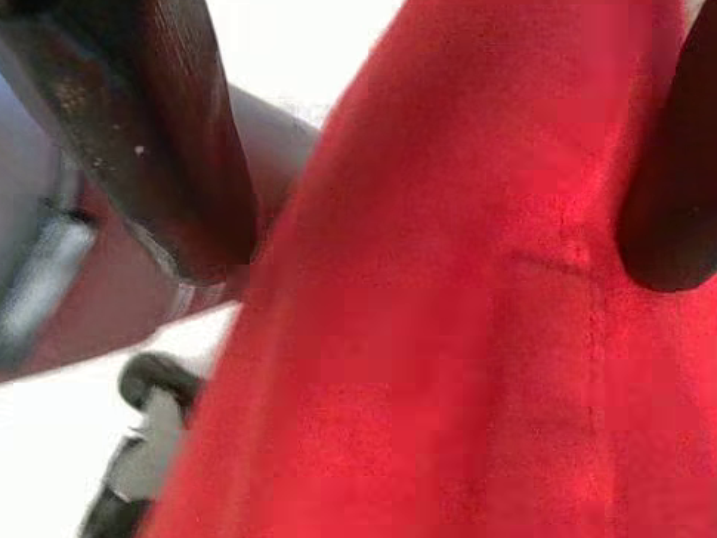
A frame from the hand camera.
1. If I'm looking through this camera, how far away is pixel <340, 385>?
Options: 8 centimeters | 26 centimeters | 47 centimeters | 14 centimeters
8 centimeters
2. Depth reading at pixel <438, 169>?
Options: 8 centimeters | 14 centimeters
8 centimeters
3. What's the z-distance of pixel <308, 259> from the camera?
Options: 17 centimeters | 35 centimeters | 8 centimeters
8 centimeters
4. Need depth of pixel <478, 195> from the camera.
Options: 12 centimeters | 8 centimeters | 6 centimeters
8 centimeters
